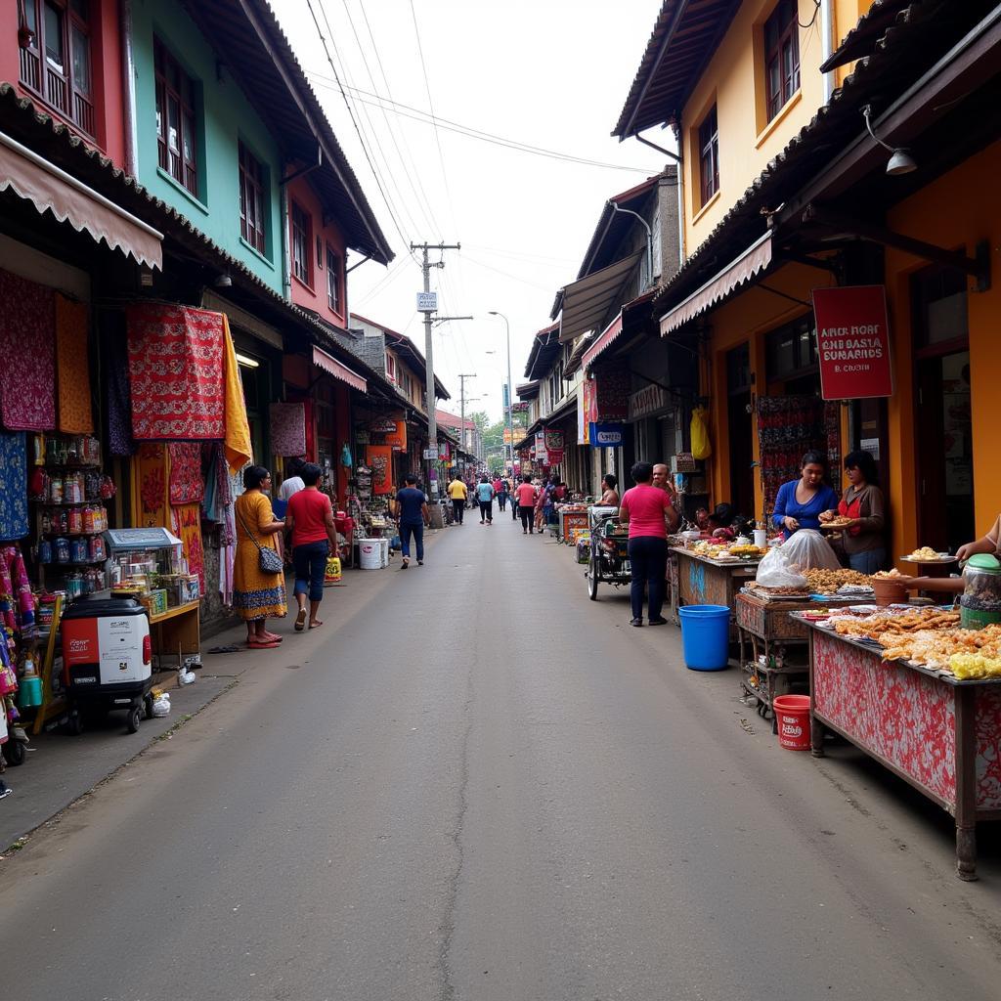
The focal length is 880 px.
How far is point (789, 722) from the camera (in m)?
5.738
